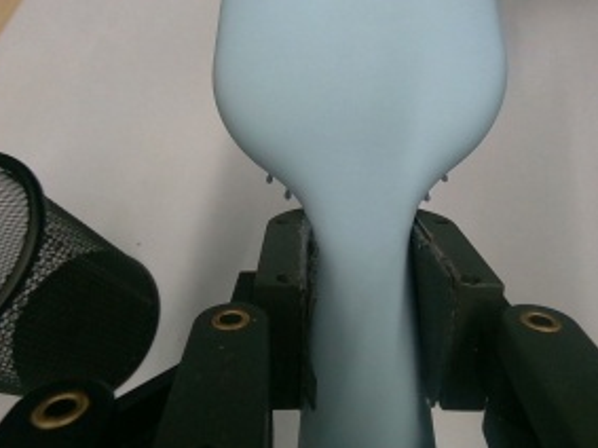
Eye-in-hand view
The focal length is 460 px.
From where this photo was taken, how far away is the hairbrush at x=360, y=100, in inches? Answer 'NOT_FOUND' if you can't see it. roughly 3.4 inches
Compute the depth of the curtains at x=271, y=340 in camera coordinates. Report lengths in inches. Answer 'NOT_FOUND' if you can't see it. NOT_FOUND
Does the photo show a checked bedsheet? no
